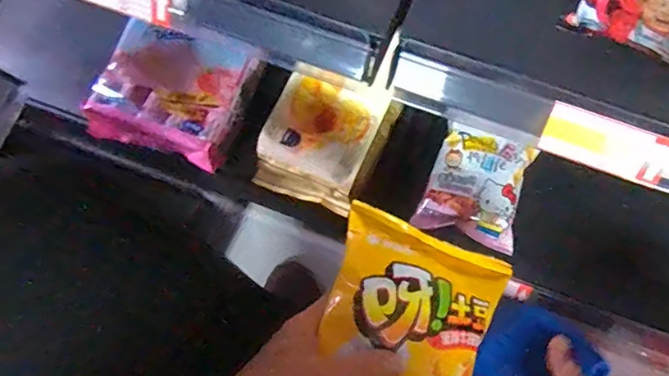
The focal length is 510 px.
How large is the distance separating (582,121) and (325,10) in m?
0.35

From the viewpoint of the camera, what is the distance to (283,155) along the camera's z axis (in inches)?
25.73

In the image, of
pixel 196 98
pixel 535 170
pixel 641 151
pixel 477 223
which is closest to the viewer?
pixel 641 151

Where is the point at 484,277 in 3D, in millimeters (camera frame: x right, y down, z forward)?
(127, 75, 410)

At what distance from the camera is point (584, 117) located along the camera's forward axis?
14.13 inches

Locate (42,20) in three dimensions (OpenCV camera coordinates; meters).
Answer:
(-0.434, -0.247, 0.869)

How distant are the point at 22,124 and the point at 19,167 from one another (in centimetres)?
6.1

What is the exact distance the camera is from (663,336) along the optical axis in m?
0.62

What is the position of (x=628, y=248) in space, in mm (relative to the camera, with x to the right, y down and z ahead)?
(424, 87, 683)

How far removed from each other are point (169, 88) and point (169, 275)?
11.35 inches

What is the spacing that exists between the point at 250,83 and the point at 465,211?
320 millimetres

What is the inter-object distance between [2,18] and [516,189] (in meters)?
0.77

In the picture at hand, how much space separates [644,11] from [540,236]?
51.6cm

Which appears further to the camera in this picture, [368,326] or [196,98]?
[196,98]

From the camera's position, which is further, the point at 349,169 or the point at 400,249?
the point at 349,169

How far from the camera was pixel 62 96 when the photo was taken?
35.94 inches

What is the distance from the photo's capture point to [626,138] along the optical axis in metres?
0.35

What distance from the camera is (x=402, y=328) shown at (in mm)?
370

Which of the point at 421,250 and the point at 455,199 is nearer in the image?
the point at 421,250

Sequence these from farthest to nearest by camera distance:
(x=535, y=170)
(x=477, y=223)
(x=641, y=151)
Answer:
(x=535, y=170), (x=477, y=223), (x=641, y=151)

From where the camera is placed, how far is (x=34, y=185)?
2.499ft

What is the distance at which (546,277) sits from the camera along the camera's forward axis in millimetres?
746

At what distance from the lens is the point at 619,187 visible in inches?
27.80
